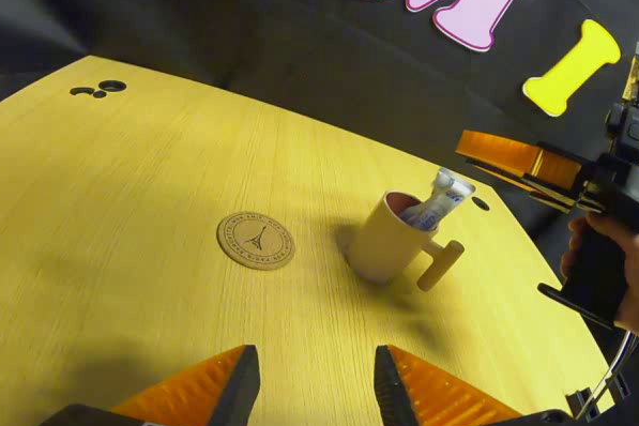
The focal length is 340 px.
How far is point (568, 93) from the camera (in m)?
0.633
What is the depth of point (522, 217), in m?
0.952
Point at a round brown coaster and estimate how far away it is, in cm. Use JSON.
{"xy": [252, 236], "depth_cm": 37.4}
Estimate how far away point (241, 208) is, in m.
0.410
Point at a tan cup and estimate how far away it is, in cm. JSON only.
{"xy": [390, 243], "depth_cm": 37.4}
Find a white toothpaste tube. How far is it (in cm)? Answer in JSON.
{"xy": [451, 189], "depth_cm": 33.6}
